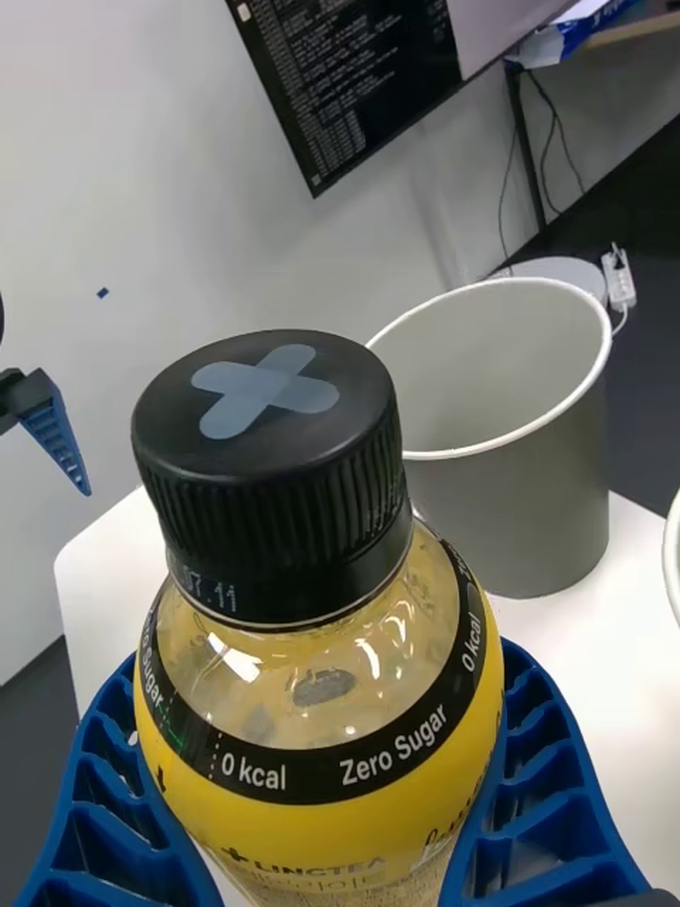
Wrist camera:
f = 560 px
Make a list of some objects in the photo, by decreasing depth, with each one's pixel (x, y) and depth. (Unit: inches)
- white power strip: [615, 262], 79.9 in
- black monitor: [342, 80], 55.3 in
- gray paper cup: [499, 383], 21.8 in

